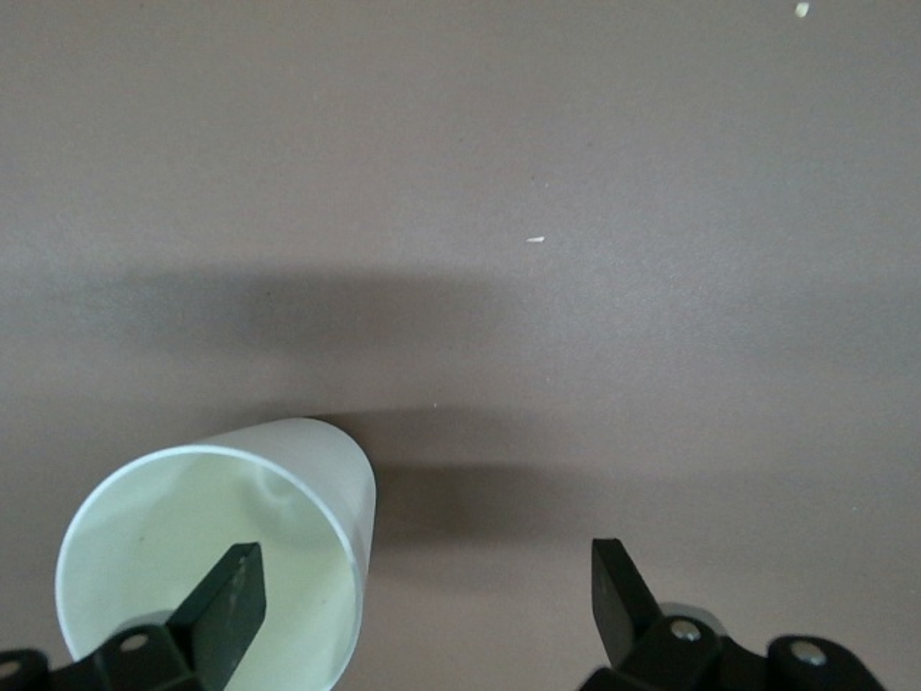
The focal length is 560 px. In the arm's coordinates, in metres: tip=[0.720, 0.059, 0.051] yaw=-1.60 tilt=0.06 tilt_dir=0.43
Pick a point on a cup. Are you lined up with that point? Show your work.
Cup: pixel (161, 543)
Going straight down, the gripper lands at: (438, 492)
Error right in the image: about -0.082 m
Error up in the image: about 0.000 m
Image right, in the arm's axes = (cos(yaw), sin(yaw)) = (cos(-1.60), sin(-1.60)) = (-0.029, -1.000)
Image up, in the arm's axes = (-sin(yaw), cos(yaw)) = (1.000, -0.029)
Move = error right * image right + error up * image up = -0.082 * (-0.029, -1.000) + 0.000 * (1.000, -0.029) = (0.002, 0.082) m
New position = tip + move = (0.720, 0.059) + (0.002, 0.082) = (0.722, 0.141) m
Distance to move = sqrt(0.002^2 + 0.082^2) = 0.082 m
Lined up (within 0.02 m)? 0.082 >= 0.02, so no
